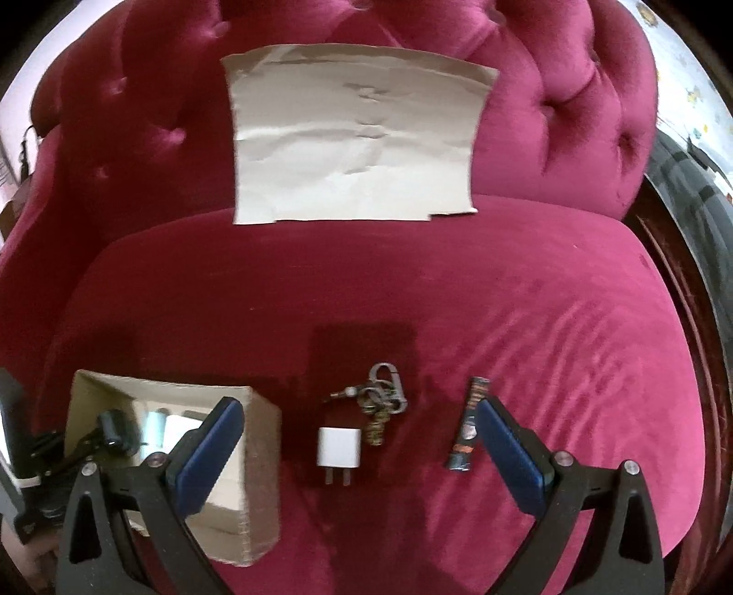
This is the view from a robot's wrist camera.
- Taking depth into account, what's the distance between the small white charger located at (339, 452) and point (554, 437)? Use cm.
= 18.9
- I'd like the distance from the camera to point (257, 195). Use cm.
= 31.8
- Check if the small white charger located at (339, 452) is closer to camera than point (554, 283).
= yep
